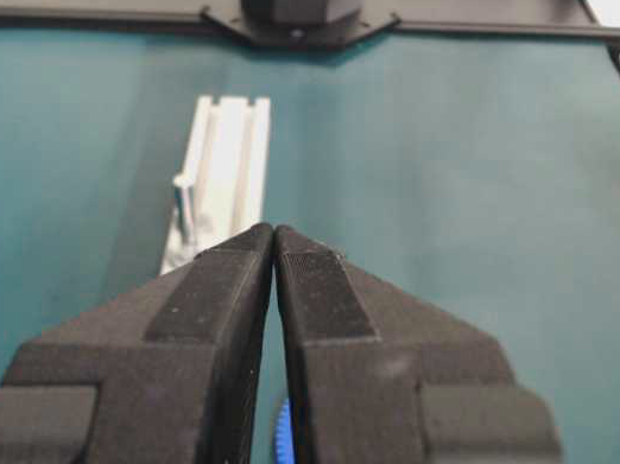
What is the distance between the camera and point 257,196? Maybe 0.545m.
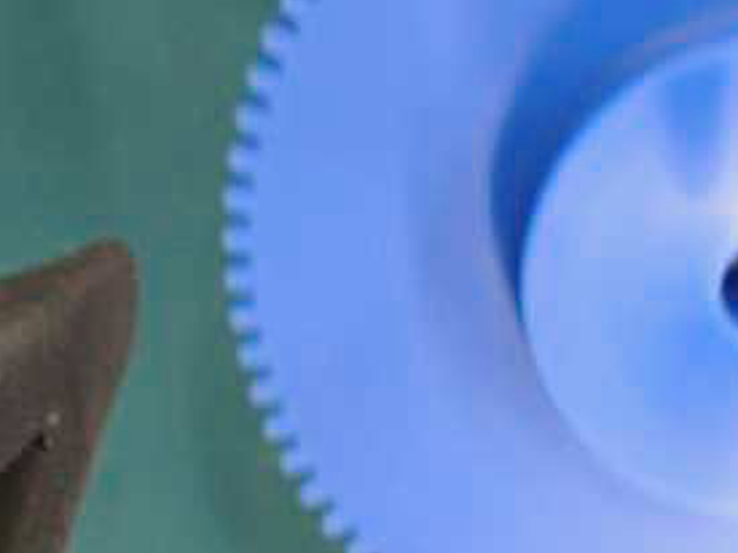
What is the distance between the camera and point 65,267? Maybe 0.152m.
